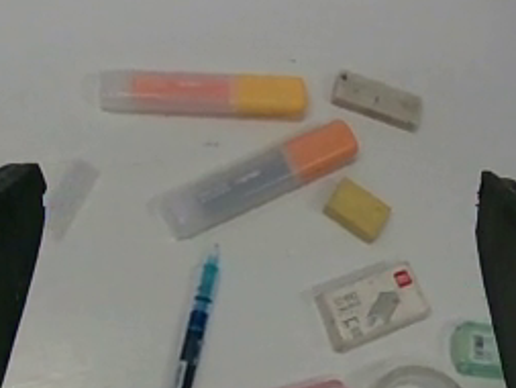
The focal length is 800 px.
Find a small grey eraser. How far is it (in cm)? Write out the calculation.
Pixel: (376, 99)
Endpoints: (332, 84), (420, 116)
Apparent size = √((420 - 332)² + (116 - 84)²) = 94 px
True size ≈ 5.8 cm
Depth = focal length · true size / apparent size = 800 · 5.8 / 94 = 49.4 cm
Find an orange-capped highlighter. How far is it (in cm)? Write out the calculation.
Pixel: (255, 178)
Endpoints: (165, 221), (353, 137)
Apparent size = √((353 - 165)² + (221 - 137)²) = 206 px
True size ≈ 11.6 cm
Depth = focal length · true size / apparent size = 800 · 11.6 / 206 = 45.0 cm
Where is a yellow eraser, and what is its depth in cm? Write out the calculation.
Pixel: (355, 211)
Endpoints: (333, 194), (384, 228)
Apparent size = √((384 - 333)² + (228 - 194)²) = 61 px
True size ≈ 3.4 cm
Depth = focal length · true size / apparent size = 800 · 3.4 / 61 = 44.6 cm
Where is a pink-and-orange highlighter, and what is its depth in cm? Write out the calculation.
Pixel: (200, 94)
Endpoints: (100, 92), (308, 98)
Apparent size = √((308 - 100)² + (98 - 92)²) = 208 px
True size ≈ 11.8 cm
Depth = focal length · true size / apparent size = 800 · 11.8 / 208 = 45.4 cm
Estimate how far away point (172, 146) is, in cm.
45.1
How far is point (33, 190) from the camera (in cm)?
14.7
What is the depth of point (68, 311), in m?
0.398
